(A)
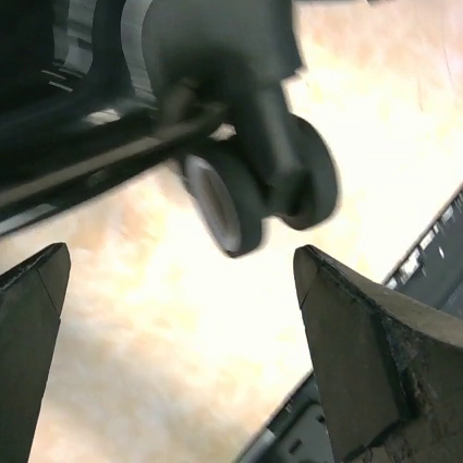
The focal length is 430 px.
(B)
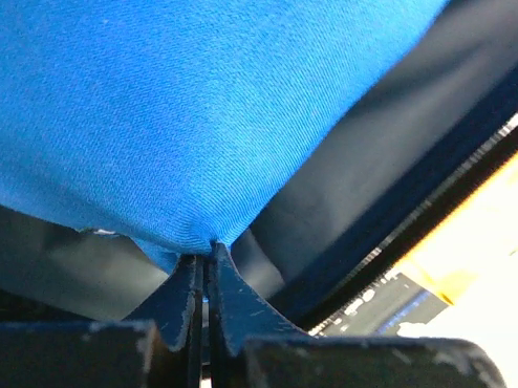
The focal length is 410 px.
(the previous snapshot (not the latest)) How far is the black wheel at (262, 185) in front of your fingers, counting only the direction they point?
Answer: approximately 3.6 centimetres
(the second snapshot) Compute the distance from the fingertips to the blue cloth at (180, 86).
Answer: approximately 6.2 centimetres
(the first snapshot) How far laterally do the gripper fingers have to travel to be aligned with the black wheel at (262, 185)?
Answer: right by 3.2 centimetres
